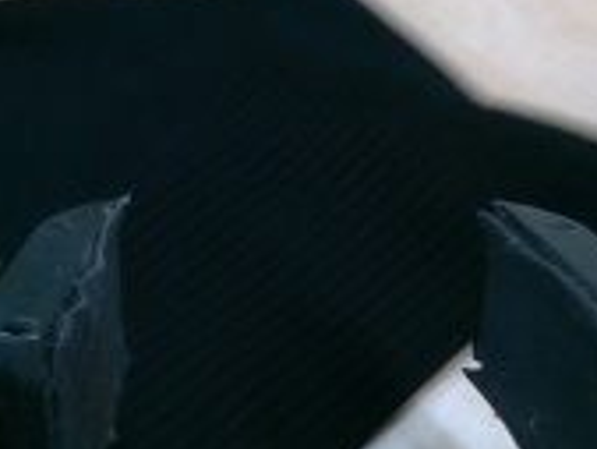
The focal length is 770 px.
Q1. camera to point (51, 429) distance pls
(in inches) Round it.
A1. About 3 inches from the camera.

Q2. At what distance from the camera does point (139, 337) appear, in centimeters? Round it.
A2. Around 14 centimeters.

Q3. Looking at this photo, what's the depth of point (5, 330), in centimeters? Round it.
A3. About 7 centimeters.

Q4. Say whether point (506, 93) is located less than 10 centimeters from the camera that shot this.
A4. no

